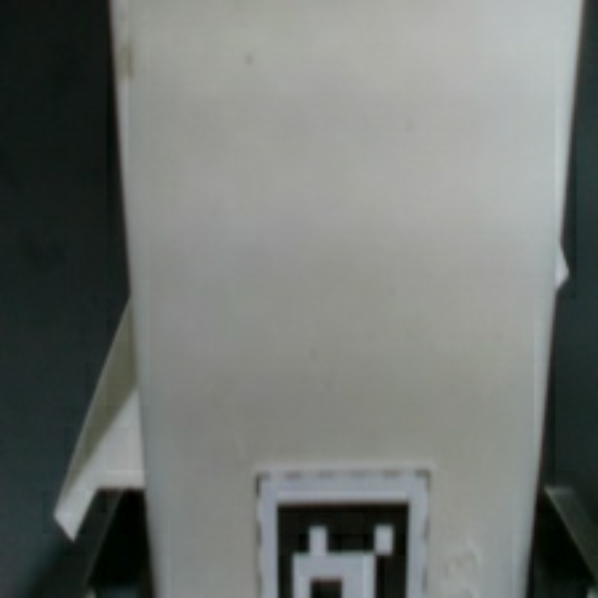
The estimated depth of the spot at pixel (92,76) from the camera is 207 millimetres.
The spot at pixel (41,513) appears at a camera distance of 256 millimetres.
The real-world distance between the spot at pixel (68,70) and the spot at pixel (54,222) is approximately 45 millimetres.
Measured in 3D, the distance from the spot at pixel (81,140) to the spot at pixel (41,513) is 135 millimetres.
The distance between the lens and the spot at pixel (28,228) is 219 millimetres.
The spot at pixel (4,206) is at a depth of 216 millimetres.
